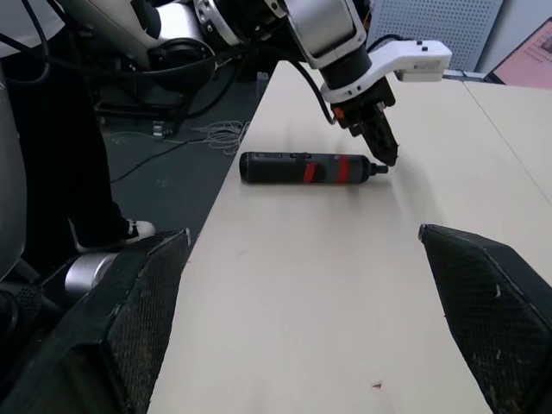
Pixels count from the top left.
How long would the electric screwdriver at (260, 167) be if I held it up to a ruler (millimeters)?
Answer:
Looks like 176 millimeters.
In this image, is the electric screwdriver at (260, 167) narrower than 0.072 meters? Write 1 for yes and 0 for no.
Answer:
1
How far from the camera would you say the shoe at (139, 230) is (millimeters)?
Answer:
1208 millimeters from the camera.
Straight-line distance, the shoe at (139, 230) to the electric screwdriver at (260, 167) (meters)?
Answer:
approx 0.953 meters
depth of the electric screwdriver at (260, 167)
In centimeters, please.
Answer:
About 38.5 centimeters from the camera.
